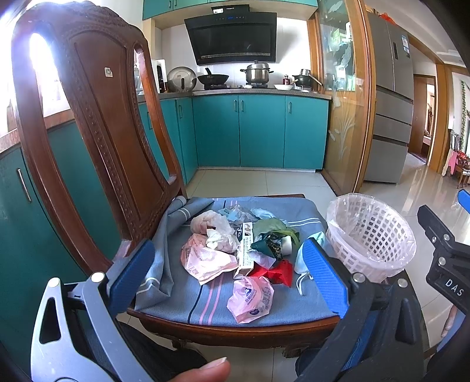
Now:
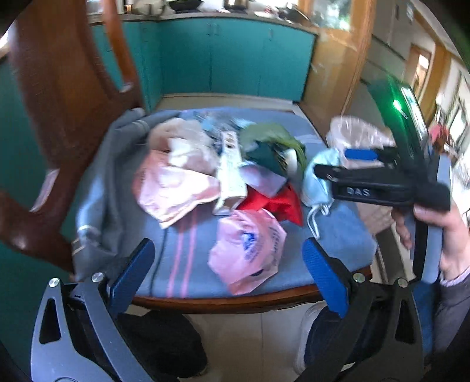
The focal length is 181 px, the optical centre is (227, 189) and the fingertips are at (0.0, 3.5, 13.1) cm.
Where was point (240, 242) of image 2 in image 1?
[244, 294]
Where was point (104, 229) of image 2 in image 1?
[161, 281]
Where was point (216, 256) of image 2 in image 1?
[232, 302]
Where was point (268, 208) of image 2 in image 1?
[267, 275]
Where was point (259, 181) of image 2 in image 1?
[261, 260]
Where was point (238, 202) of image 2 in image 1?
[249, 272]
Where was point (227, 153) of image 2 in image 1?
[244, 239]
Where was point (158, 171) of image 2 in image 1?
[198, 250]
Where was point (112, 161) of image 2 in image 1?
[166, 238]
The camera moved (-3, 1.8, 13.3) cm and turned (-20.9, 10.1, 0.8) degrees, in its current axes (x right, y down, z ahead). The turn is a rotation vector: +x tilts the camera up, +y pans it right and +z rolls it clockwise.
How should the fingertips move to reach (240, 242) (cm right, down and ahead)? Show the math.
In image 1: (244, 294)
Lens distortion: too large to triangulate
Estimated depth ≈ 14.8 cm
Right of the camera ≈ 1.1 cm
Down from the camera ≈ 4.5 cm
From the fingertips = (right, down, depth) − fingertips = (1.1, 4.5, 14.8) − (0.0, 3.5, 13.1) = (1.1, 1.0, 1.7) cm
Between the fingers? maybe
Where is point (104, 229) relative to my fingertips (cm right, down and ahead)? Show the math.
In image 1: (161, 281)
Lens distortion: too large to triangulate
Estimated depth ≈ 16.1 cm
Right of the camera ≈ -13.6 cm
Down from the camera ≈ 4.4 cm
From the fingertips = (right, down, depth) − fingertips = (-13.6, 4.4, 16.1) − (0.0, 3.5, 13.1) = (-13.6, 0.9, 3.0) cm
Between the fingers? no
